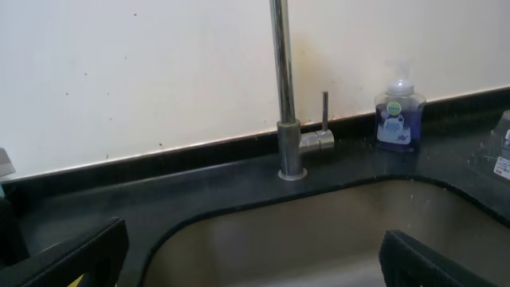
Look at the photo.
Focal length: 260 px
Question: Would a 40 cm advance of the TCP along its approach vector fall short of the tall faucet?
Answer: No.

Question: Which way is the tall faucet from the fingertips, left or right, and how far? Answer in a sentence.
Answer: The side-to-side move that centers the gripper on the tall faucet is 6.3 cm right.

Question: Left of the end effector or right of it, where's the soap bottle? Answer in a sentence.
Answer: For alignment with the soap bottle, the direction of travel is right.

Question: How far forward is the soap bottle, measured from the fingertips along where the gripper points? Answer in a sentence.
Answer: The soap bottle lies ahead of the gripper tips, along the gripper axis, by 36.9 cm.

